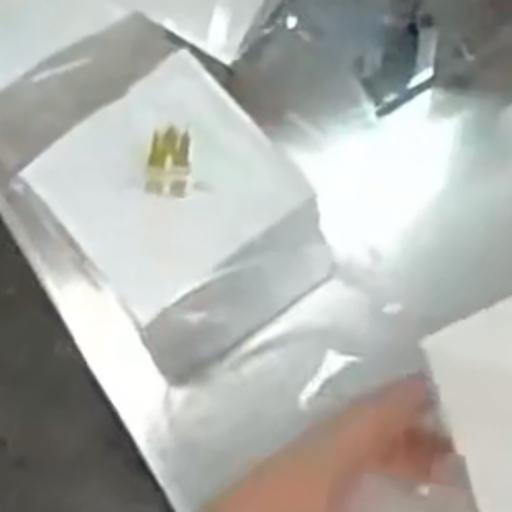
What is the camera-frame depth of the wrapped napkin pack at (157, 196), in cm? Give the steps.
Opposite edges: (103, 106), (267, 324)
Physical size parallel to the image plane ≈ 14.8 cm
Apparent size = √((267 − 103)² + (324 − 106)²) = 273 px
Focal length ≈ 1230 px
Depth = focal length × physical size / apparent size = 1230 × 14.8 / 273 = 66.7 cm
